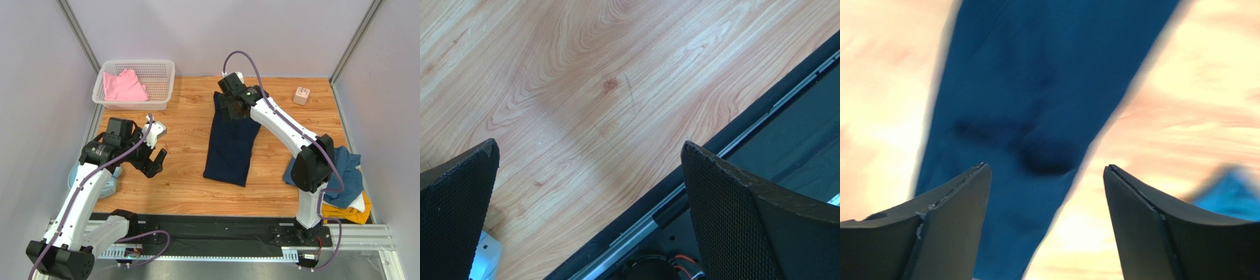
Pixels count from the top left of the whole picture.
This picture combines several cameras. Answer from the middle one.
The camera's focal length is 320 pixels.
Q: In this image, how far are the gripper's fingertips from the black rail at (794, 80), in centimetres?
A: approx 28.2 centimetres
